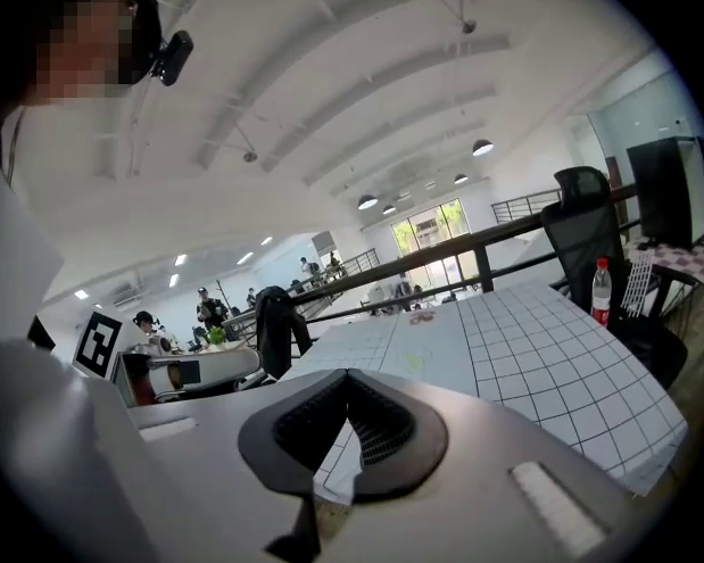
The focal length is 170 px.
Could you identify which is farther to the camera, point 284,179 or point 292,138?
point 284,179

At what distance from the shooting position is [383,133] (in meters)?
3.123

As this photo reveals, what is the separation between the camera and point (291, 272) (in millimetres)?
5039

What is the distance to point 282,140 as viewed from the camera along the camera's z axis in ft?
8.235

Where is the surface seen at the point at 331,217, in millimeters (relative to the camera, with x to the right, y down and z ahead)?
(-596, -1872, 4839)

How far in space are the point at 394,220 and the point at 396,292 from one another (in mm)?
2907

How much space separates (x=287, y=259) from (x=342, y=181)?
2.887 m

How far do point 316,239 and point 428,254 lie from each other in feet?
16.470

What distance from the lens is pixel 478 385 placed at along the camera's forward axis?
1.102ft

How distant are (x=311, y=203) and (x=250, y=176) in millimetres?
1693

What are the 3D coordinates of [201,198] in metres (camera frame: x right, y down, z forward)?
(-2.284, -1.272, 1.954)

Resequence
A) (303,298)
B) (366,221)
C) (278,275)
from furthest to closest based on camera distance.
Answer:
(366,221)
(278,275)
(303,298)

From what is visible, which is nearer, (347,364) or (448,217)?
(347,364)

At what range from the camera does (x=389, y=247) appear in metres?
6.549

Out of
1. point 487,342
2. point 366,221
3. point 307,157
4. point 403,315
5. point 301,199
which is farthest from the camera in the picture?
point 366,221

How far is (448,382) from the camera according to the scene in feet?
1.278

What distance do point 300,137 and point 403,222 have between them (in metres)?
4.738

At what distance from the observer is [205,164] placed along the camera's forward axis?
6.283 ft

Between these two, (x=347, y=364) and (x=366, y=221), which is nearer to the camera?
(x=347, y=364)

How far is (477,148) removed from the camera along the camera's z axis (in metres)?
2.534

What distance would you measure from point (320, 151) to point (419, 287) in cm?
567.2

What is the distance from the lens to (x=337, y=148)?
10.600 feet

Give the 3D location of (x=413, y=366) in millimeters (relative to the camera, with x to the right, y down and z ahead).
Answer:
(199, 276, 508)
